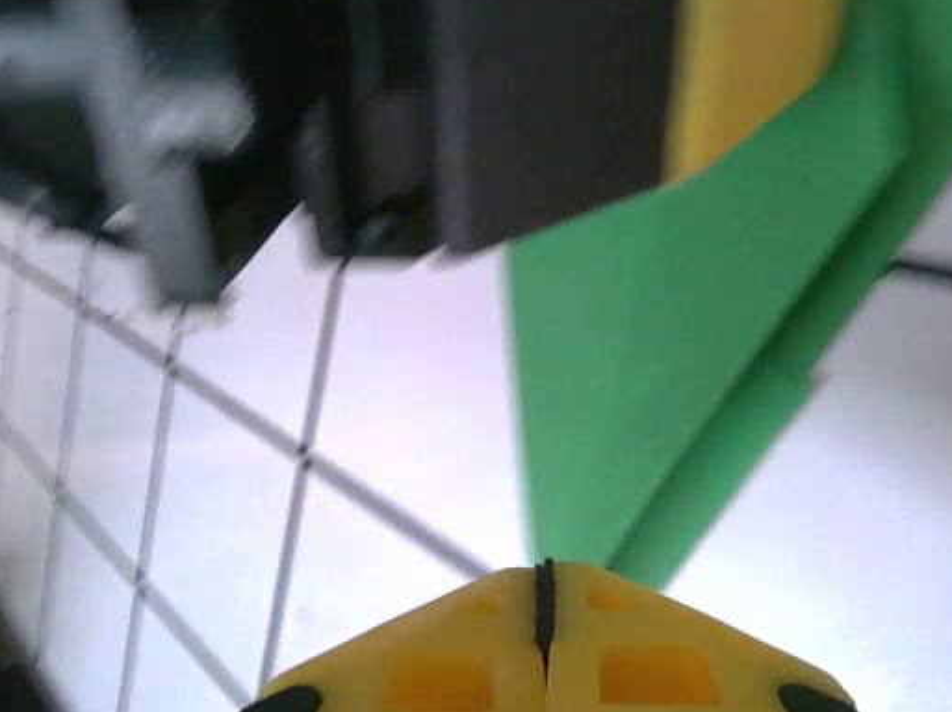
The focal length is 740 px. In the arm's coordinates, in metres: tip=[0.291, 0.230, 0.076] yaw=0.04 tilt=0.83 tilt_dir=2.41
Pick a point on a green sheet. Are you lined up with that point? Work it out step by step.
Green sheet: at (676, 312)
Going straight down, the gripper lands at: (755, 526)
Error right in the image ≈ -0.014 m
Error up in the image ≈ 0.044 m
Image right, in the arm's axes = (cos(yaw), sin(yaw)) = (cos(0.04), sin(0.04)) = (0.999, 0.040)
Image up, in the arm's axes = (-sin(yaw), cos(yaw)) = (-0.040, 0.999)
Move = error right × image right + error up × image up = -0.014 × (0.999, 0.040) + 0.044 × (-0.040, 0.999) = (-0.016, 0.043) m
Goal = tip + move = (0.291, 0.230) + (-0.016, 0.043) = (0.275, 0.273) m
Distance to move = √((-0.016)² + 0.043²) = 0.046 m
Lined up (within 0.02 m)? 0.046 ≥ 0.02, so no
